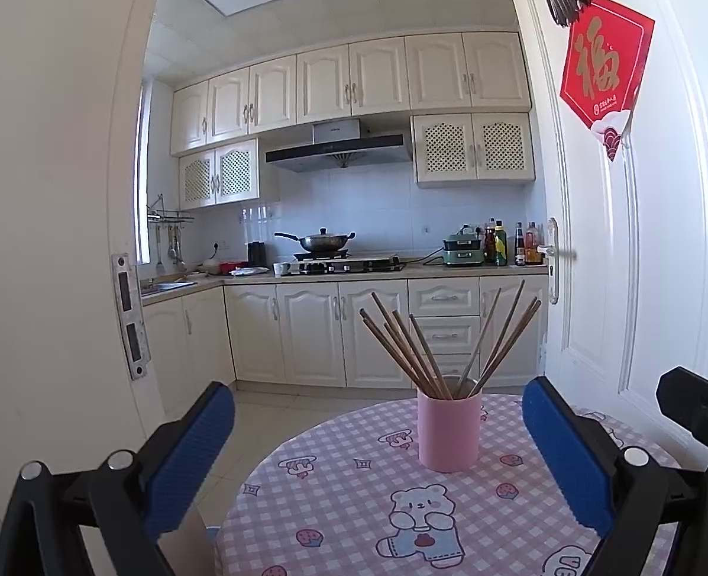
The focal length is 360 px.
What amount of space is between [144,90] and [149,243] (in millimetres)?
1185

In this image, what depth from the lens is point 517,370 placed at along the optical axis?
1.920 metres

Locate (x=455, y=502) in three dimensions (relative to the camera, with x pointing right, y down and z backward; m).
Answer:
(0.110, 0.244, -0.350)

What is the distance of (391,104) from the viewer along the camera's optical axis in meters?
2.007

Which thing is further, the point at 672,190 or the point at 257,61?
the point at 257,61

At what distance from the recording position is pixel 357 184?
251.6cm

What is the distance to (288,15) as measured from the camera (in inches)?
64.96

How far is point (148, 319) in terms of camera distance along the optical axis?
63.60 inches

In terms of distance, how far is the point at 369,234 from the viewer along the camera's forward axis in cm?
254.2

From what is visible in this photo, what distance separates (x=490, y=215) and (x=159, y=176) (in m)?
2.409

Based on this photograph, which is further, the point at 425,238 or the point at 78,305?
the point at 425,238

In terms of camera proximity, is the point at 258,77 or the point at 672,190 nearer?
the point at 672,190

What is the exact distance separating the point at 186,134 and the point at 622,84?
2747 millimetres

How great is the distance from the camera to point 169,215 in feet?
8.165

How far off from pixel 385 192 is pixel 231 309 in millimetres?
1307

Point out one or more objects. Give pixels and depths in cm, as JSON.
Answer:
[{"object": "wok", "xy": [320, 241], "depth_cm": 232.2}, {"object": "white door", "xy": [672, 222], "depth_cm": 42.2}, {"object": "pink cup", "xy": [449, 433], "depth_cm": 40.1}]

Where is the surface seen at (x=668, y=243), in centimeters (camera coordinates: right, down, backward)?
(52.6, -7.3, -44.3)

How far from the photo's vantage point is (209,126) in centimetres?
233.9
